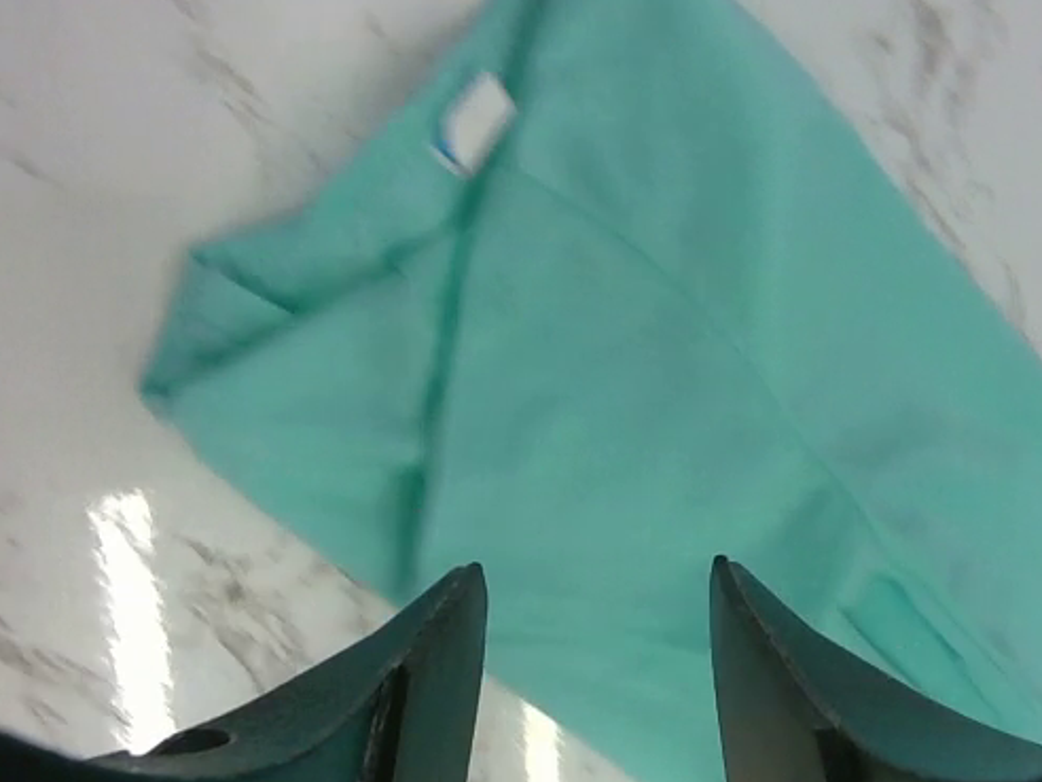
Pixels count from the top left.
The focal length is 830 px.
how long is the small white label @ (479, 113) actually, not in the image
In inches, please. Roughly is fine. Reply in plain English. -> It's 1 inch long.
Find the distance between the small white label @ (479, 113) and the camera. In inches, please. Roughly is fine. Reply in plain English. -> About 10 inches.
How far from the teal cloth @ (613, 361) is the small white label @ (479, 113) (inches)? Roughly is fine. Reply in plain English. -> Roughly 3 inches.
